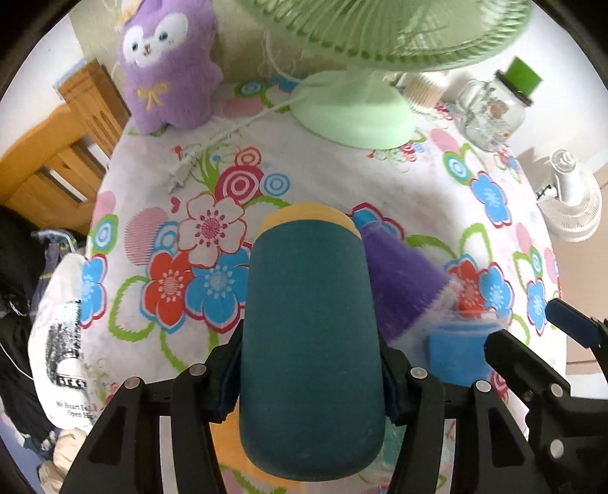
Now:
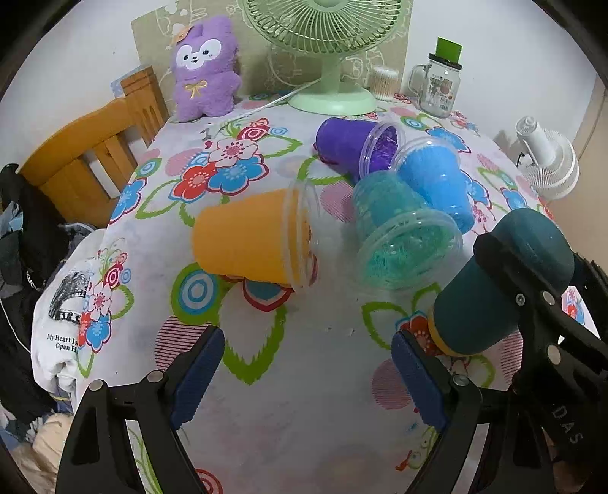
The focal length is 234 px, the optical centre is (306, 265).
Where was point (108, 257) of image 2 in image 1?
[99, 380]
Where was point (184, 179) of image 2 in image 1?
[153, 279]
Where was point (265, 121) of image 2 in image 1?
[256, 155]
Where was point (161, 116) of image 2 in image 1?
[117, 121]
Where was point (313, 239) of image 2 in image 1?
hidden
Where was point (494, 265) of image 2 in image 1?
moved
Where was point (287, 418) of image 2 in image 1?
out of view
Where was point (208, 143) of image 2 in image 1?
[175, 202]
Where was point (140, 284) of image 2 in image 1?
hidden
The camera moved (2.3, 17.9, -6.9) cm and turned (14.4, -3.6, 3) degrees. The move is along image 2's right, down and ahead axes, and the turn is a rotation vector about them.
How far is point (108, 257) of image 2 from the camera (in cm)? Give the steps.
In image 1: (99, 380)
Lens distortion: too large to triangulate
Estimated depth ≈ 19.8 cm
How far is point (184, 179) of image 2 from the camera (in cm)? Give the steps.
In image 1: (153, 279)
Lens distortion: too large to triangulate
Estimated depth ≈ 25.7 cm
